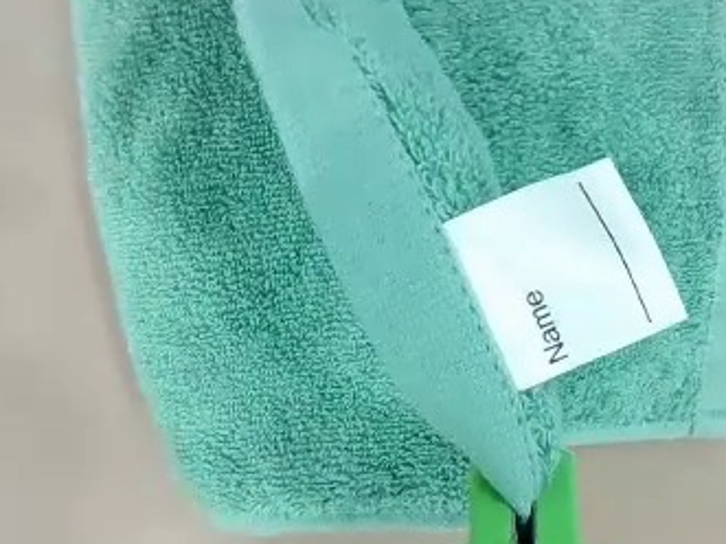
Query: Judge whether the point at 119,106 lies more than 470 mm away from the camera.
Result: Nope.
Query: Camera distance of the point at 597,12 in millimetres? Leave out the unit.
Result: 186
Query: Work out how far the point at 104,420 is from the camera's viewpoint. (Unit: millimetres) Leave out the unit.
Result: 236
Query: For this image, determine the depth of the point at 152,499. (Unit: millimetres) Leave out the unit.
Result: 244
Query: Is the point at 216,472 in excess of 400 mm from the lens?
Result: Nope.
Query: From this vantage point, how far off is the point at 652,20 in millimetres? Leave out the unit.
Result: 186
